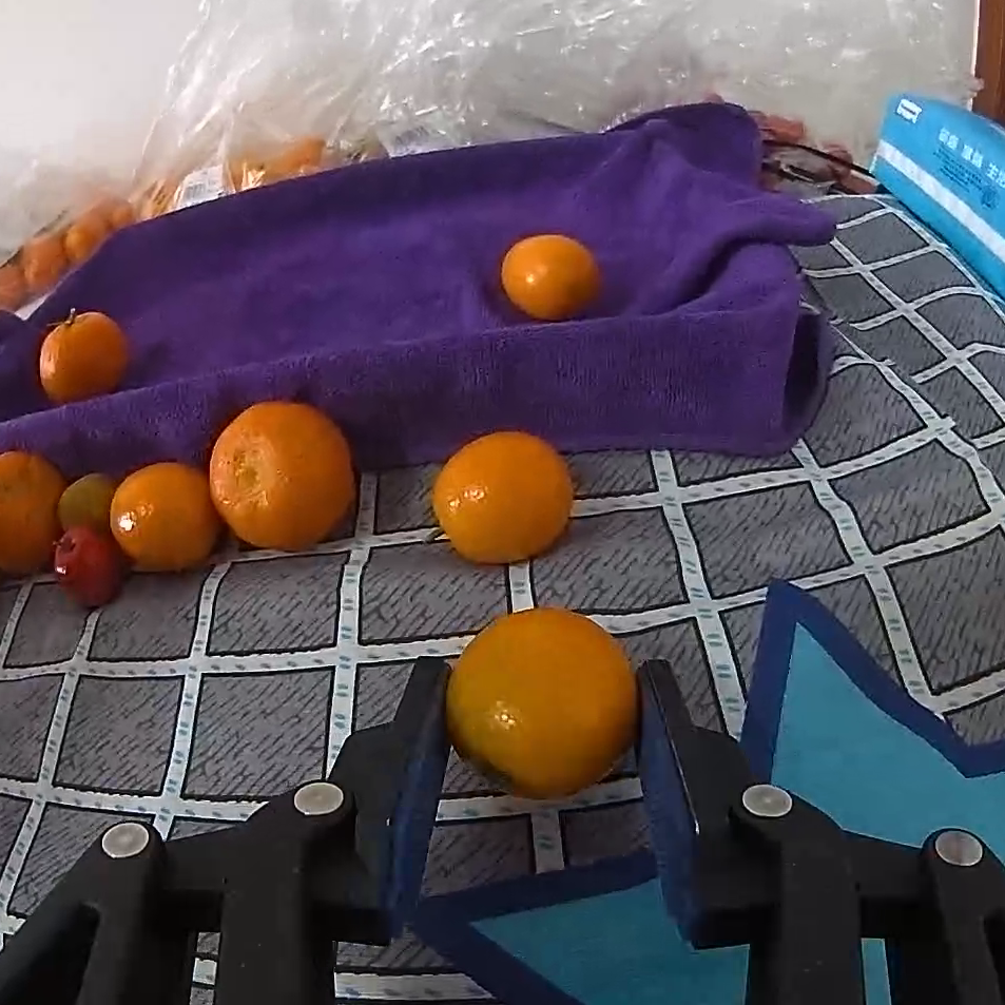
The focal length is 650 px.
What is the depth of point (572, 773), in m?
0.096
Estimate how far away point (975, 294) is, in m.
0.210
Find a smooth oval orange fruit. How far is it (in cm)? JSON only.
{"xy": [551, 277], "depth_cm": 21.0}
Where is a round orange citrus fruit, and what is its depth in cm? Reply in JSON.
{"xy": [504, 491], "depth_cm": 14.8}
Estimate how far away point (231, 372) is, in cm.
16.9
